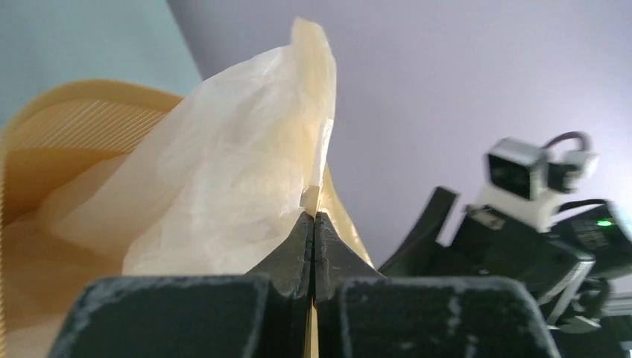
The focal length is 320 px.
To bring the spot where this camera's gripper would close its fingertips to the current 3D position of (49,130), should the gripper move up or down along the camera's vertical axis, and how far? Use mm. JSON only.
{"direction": "up", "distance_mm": 51}

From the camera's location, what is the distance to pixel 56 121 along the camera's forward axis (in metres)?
0.208

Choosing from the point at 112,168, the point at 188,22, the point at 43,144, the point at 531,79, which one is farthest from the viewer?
the point at 188,22

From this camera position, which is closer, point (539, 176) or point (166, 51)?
point (539, 176)

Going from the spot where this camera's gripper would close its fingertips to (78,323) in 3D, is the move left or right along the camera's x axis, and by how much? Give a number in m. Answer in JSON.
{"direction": "left", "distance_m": 0.022}

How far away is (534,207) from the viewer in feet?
0.845

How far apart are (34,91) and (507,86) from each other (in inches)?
31.01

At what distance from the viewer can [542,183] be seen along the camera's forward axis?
0.828 feet

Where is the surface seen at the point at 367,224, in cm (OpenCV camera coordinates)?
(12.7, 11.4, 82.2)

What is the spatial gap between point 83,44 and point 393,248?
765mm

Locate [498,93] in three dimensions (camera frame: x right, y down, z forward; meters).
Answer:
(0.361, -0.173, 0.633)

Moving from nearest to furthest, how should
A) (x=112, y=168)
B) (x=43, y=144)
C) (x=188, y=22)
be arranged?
(x=43, y=144)
(x=112, y=168)
(x=188, y=22)

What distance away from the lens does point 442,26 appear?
0.620 metres

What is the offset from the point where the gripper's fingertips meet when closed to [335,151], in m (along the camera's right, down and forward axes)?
(0.044, -0.089, 0.629)

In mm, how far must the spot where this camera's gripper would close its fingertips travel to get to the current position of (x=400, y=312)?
119

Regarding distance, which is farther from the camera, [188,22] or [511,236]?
[188,22]

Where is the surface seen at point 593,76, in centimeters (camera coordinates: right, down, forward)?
(50.5, -19.0, 58.1)

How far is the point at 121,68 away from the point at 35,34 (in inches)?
4.84

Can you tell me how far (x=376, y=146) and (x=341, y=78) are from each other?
17.3 cm

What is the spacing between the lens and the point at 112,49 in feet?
1.840

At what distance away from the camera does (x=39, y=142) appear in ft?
0.734

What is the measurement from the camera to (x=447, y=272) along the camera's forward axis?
0.282 meters

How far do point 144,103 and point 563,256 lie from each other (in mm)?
324

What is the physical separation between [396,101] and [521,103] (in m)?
0.241

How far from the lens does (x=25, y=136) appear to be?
201mm

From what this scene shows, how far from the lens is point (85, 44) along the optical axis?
519 millimetres
